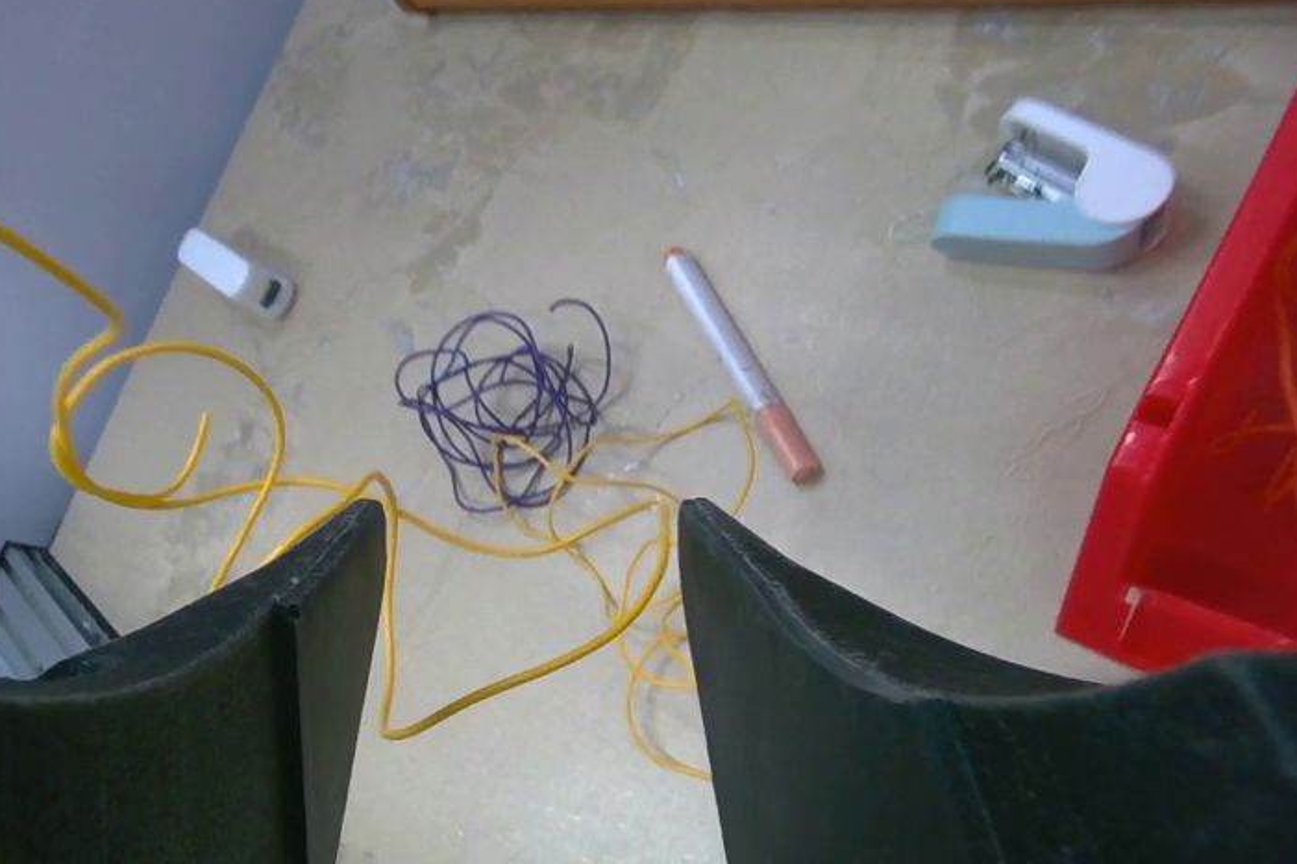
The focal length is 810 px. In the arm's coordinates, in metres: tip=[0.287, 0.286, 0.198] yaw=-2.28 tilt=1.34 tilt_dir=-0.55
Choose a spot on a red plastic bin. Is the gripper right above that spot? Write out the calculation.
Red plastic bin: pixel (1190, 568)
Spot straight below the gripper: (828, 636)
Error right in the picture ≈ 0.107 m
Error up in the picture ≈ 0.009 m
Picture right, in the arm's axes = (cos(yaw), sin(yaw)) = (cos(-2.28), sin(-2.28)) = (-0.651, -0.759)
Picture up, in the arm's axes = (-sin(yaw), cos(yaw)) = (0.759, -0.651)
Move = error right * picture right + error up * picture up = 0.107 * (-0.651, -0.759) + 0.009 * (0.759, -0.651) = (-0.063, -0.087) m
New position = tip + move = (0.287, 0.286) + (-0.063, -0.087) = (0.224, 0.199) m
Distance to move = sqrt((-0.063)^2 + (-0.087)^2) = 0.107 m
Lined up (within 0.02 m)? 0.107 >= 0.02, so no
